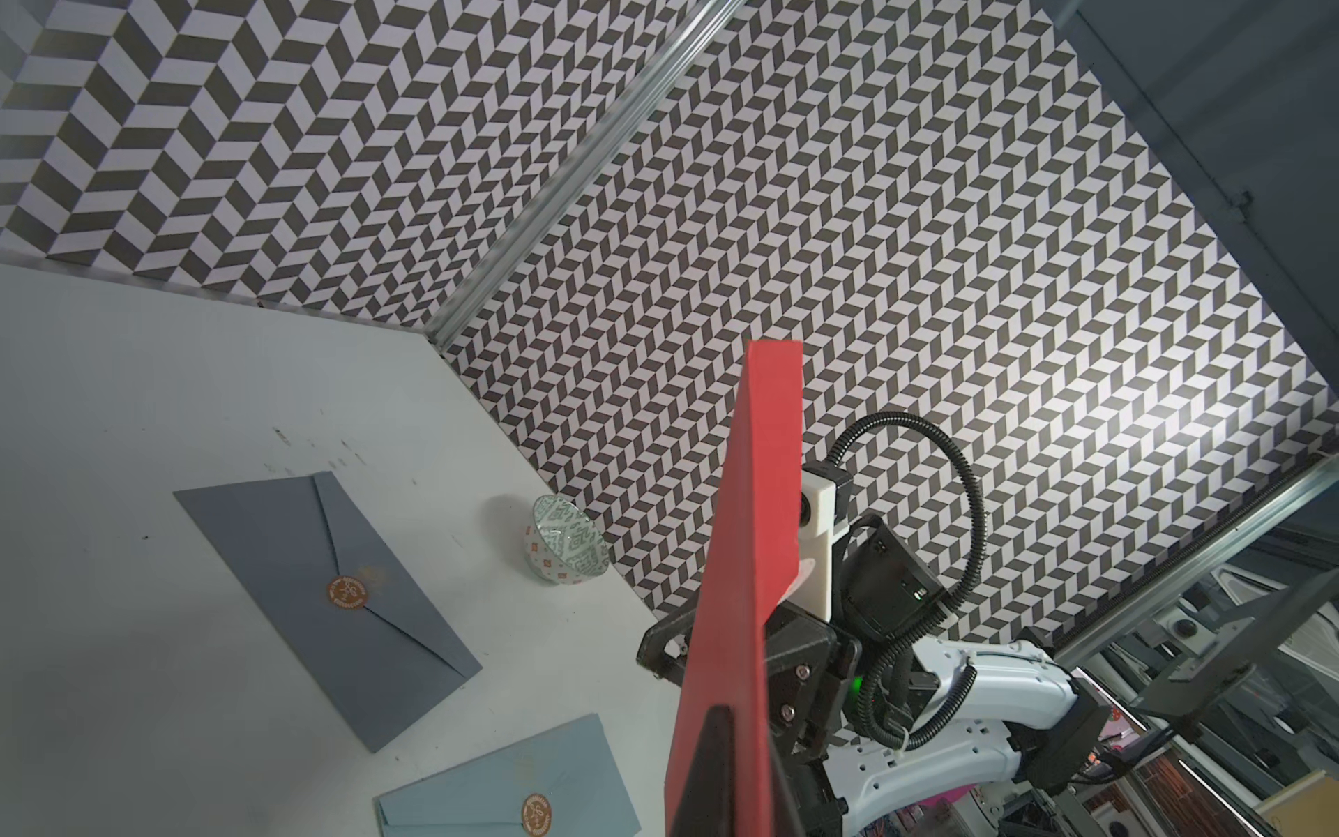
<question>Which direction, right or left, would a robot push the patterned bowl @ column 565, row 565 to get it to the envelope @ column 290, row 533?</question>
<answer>left</answer>
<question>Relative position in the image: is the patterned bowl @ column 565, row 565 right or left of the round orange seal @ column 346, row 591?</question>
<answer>right</answer>
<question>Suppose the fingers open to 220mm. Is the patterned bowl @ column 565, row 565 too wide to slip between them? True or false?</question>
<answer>false</answer>
